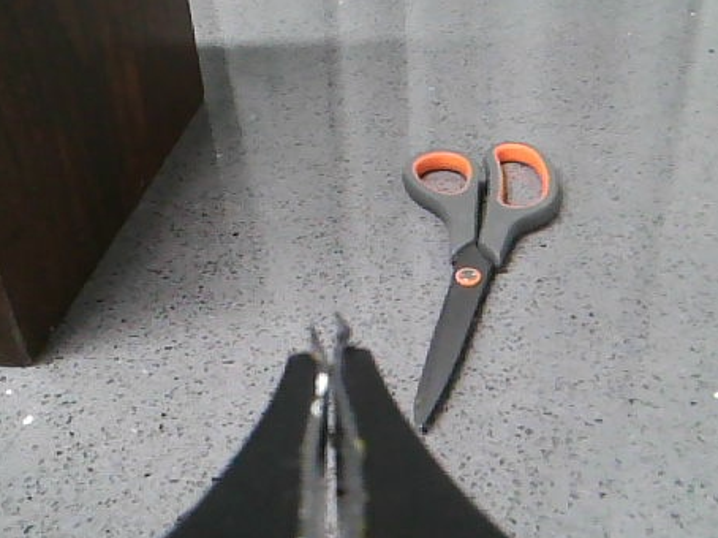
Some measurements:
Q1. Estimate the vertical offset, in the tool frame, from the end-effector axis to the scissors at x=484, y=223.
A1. 6.8 centimeters down.

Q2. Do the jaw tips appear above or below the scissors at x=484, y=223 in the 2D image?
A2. Below.

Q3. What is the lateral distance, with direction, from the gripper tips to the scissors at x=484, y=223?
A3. 7.5 centimeters right.

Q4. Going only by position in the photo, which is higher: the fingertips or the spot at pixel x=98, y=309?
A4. The spot at pixel x=98, y=309.

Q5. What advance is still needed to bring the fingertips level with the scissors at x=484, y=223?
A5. 23.4 centimeters.

